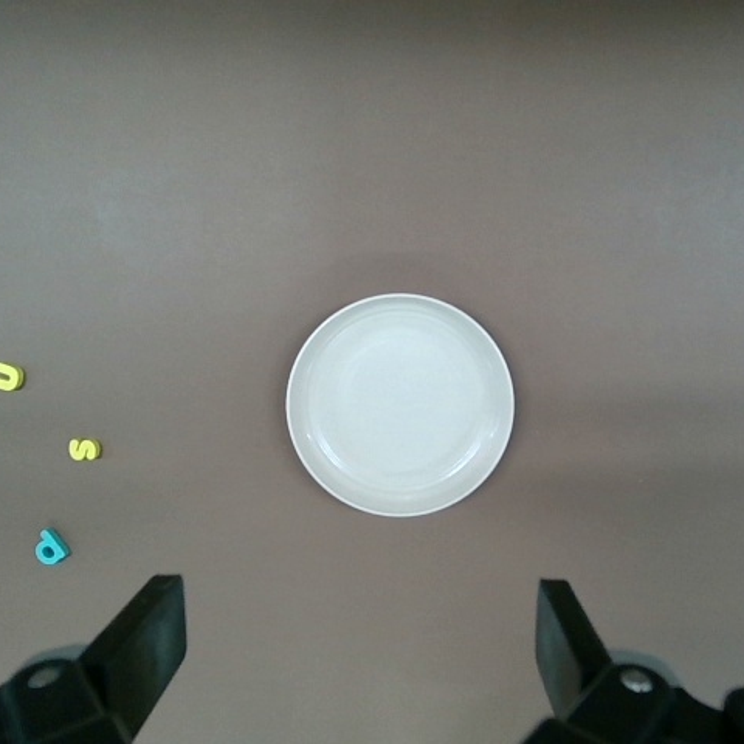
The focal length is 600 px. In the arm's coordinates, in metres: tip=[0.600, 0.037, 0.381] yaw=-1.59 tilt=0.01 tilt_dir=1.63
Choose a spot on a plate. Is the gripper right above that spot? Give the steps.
Plate: pixel (399, 403)
Where the gripper would land: (394, 391)
Error right in the picture ≈ 0.004 m
Error up in the picture ≈ -0.010 m
Picture right, in the arm's axes = (cos(yaw), sin(yaw)) = (cos(-1.59), sin(-1.59)) = (-0.019, -1.000)
Picture up, in the arm's axes = (-sin(yaw), cos(yaw)) = (1.000, -0.019)
Move = error right · picture right + error up · picture up = 0.004 · (-0.019, -1.000) + (-0.010) · (1.000, -0.019) = (-0.010, -0.004) m
New position = tip + move = (0.600, 0.037) + (-0.010, -0.004) = (0.590, 0.033) m
Distance to move = √((-0.010)² + (-0.004)²) = 0.011 m
Lined up (within 0.02 m)? 0.011 < 0.02, so yes
